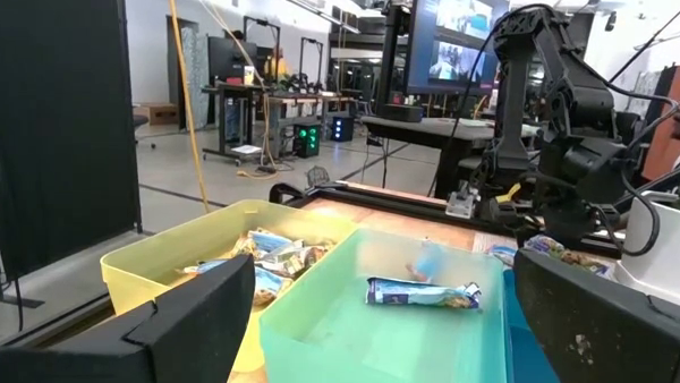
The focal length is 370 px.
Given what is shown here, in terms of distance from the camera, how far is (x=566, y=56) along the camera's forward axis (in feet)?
1.76

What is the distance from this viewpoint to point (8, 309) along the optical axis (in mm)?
1503

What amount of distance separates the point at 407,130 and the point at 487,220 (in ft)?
1.90

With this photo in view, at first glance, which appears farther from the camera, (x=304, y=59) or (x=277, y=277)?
(x=304, y=59)

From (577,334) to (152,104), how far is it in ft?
18.14

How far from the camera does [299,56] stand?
5.16 meters

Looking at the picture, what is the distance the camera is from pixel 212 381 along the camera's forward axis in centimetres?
8.1

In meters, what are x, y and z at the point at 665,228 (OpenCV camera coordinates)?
(0.419, 0.047, 0.457)

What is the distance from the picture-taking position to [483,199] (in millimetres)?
718

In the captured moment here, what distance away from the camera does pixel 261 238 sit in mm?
520

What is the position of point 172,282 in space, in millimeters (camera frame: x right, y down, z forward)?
(-205, 112, 451)

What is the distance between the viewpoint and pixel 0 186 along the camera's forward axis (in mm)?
1494

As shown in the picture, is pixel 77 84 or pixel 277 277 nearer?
pixel 277 277

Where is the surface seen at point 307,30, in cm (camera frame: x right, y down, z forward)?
(-45.1, -226.1, 517.5)

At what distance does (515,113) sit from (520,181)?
0.14 m

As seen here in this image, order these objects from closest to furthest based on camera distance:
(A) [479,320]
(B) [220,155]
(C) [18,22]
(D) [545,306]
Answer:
(D) [545,306], (A) [479,320], (C) [18,22], (B) [220,155]

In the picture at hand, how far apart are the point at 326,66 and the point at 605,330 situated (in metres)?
5.64

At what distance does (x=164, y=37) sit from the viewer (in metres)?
4.80

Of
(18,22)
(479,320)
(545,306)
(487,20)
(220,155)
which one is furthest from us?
(220,155)

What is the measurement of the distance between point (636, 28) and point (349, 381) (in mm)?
5563

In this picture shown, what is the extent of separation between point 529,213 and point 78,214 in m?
2.07

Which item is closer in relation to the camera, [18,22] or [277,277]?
[277,277]

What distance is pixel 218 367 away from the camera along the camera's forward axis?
83 millimetres
